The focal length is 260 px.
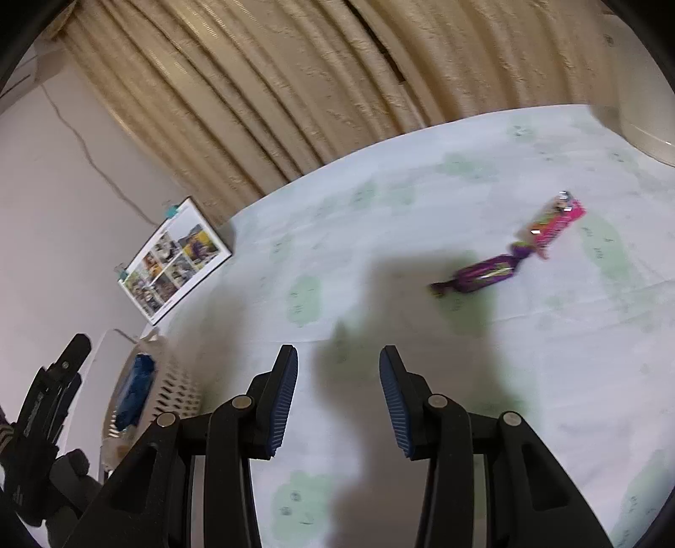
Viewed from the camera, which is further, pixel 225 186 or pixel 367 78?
pixel 225 186

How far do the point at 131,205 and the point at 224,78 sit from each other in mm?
667

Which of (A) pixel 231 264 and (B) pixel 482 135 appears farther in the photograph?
(A) pixel 231 264

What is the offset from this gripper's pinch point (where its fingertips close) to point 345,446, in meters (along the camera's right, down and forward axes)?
(0.004, 0.063, 0.010)

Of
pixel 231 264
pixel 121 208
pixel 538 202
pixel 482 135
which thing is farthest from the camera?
pixel 121 208

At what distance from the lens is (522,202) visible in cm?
17.5

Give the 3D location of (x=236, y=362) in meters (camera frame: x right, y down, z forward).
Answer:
(-0.105, 0.079, 0.249)

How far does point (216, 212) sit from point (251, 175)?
12.91 inches

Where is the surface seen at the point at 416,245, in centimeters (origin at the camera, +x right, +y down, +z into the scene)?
(6.9, -3.6, 21.5)

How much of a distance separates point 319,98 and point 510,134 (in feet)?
2.106

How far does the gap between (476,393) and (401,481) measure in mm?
64

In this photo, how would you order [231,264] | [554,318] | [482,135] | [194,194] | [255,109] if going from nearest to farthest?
[554,318] → [482,135] → [231,264] → [255,109] → [194,194]

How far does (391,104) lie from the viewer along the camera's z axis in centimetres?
57.9

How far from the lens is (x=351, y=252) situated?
25.9cm

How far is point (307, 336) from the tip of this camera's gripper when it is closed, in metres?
0.093

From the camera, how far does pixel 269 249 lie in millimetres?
368

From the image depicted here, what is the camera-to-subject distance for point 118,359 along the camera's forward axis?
705mm

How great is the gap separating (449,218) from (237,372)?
0.821 ft

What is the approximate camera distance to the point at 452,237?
199 mm

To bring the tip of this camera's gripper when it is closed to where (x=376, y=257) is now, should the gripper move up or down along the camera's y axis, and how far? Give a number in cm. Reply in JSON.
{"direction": "up", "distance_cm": 6.3}

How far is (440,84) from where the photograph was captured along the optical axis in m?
0.498

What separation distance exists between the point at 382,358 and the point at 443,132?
32.4cm

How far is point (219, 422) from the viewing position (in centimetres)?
6.5

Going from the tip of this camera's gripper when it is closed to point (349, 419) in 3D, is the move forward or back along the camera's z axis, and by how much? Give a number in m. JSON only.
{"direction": "forward", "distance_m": 0.021}

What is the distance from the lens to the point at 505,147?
0.751 ft

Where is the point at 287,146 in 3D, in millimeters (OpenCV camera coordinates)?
(-162, -465, 757)

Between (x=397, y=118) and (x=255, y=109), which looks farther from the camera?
(x=255, y=109)
